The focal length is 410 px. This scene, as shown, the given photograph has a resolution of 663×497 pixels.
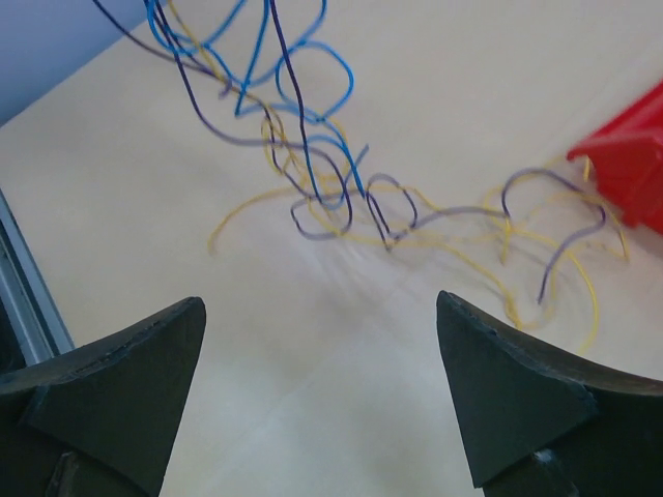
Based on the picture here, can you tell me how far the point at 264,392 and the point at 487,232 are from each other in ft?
0.63

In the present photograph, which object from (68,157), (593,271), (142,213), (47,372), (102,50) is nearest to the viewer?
(47,372)

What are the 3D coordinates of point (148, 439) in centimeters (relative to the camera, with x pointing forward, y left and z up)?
(10.4, 4.7, -4.8)

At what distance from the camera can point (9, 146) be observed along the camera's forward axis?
481 millimetres

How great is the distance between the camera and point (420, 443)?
0.24m

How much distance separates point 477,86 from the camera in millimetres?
352

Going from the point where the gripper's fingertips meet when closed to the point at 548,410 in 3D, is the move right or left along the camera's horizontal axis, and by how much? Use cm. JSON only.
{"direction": "right", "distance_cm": 4.3}

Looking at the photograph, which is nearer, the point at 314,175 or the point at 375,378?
the point at 375,378

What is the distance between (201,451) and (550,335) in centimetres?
23.9

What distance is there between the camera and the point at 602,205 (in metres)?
0.28

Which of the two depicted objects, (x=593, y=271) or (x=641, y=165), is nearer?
(x=641, y=165)

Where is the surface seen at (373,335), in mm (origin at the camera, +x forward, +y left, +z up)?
(279, -27, -57)

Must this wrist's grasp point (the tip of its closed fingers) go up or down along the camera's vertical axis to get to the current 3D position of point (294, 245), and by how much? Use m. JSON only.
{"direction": "up", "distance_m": 0.024}

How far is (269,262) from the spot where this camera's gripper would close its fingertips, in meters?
0.18

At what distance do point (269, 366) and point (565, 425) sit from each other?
0.791 feet

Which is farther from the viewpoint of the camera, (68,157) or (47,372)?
(68,157)

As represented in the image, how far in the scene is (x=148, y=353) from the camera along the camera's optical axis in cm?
10.4

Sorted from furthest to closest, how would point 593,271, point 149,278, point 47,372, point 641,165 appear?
1. point 149,278
2. point 593,271
3. point 641,165
4. point 47,372

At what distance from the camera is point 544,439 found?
0.07 meters

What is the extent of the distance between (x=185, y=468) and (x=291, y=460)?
0.07 metres

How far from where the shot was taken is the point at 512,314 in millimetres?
263

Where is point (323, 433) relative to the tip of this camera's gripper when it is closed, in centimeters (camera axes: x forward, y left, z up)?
(11.0, 0.1, -9.7)

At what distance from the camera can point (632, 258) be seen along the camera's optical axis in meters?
0.26

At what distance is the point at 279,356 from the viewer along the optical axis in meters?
0.29

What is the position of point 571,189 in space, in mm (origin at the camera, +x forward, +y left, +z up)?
(290, -170, 44)

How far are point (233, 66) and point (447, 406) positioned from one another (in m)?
0.40

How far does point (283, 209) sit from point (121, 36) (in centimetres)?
38.8
